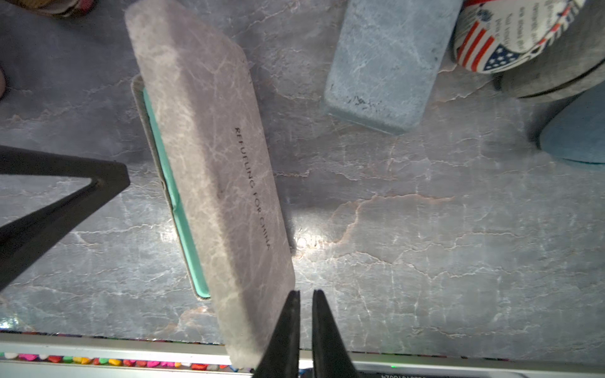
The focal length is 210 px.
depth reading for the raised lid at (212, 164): 8.9 cm
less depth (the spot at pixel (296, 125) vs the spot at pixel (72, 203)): the spot at pixel (72, 203)
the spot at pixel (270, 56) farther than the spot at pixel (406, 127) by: 2.4 cm
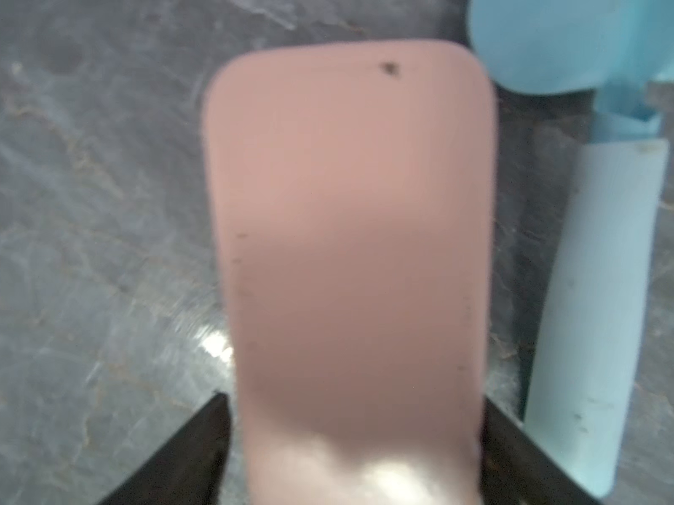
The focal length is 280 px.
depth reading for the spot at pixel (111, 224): 9.9 cm
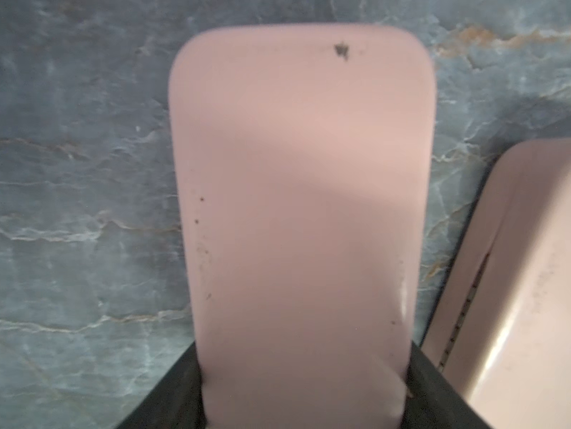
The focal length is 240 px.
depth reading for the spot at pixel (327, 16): 8.1 cm
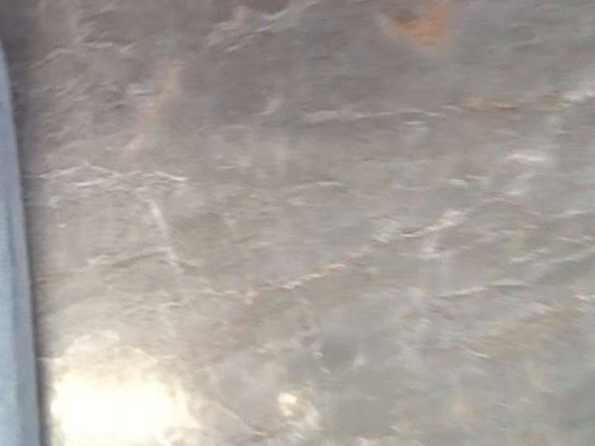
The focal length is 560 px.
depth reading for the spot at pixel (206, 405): 17.7 cm
